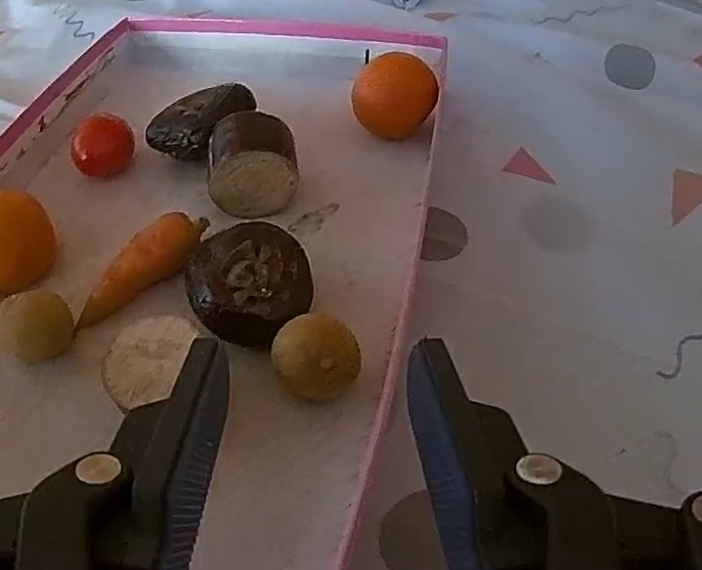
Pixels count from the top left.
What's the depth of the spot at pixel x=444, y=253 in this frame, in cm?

23.0 centimeters

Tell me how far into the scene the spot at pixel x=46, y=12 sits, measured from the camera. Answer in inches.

14.8 inches

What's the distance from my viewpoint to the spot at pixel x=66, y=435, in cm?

17.7 centimeters

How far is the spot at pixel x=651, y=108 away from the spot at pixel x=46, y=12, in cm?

42.1 centimeters

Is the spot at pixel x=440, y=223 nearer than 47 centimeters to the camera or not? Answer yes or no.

yes

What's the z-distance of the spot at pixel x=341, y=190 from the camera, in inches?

9.8 inches

